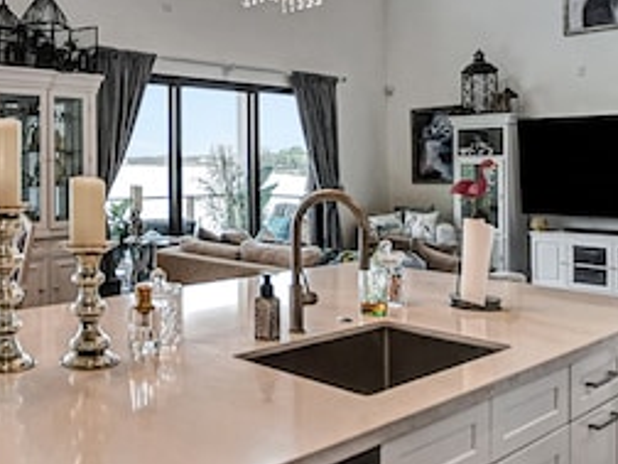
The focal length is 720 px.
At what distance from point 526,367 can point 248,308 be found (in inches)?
32.6

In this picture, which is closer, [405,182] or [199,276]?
[199,276]

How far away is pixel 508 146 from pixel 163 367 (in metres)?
7.30

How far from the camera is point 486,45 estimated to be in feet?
28.9

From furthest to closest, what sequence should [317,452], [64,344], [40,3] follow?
1. [40,3]
2. [64,344]
3. [317,452]

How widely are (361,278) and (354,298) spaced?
0.23 metres

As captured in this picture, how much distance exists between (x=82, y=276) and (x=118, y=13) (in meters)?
5.29

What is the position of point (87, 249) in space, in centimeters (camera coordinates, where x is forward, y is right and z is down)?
(152, -48, 4)

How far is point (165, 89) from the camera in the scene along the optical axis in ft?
22.2

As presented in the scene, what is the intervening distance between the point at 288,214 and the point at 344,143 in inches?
52.2

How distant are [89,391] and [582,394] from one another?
1.37 metres

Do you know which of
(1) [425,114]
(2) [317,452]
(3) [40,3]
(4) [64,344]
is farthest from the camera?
(1) [425,114]

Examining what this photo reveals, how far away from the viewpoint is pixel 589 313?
2.56 m

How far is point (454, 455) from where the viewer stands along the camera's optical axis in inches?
65.0

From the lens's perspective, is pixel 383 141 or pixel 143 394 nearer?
pixel 143 394

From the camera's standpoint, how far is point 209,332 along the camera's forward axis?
201cm

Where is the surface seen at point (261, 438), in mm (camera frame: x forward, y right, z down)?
(1273, -91, 346)

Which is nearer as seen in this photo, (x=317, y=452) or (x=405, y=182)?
(x=317, y=452)

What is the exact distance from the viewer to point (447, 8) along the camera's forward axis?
8977 mm

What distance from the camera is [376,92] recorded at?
9331mm

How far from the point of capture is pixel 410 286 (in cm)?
295

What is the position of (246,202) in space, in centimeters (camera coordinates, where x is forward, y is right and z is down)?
(778, -70, -32)

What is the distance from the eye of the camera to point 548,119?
27.5 ft
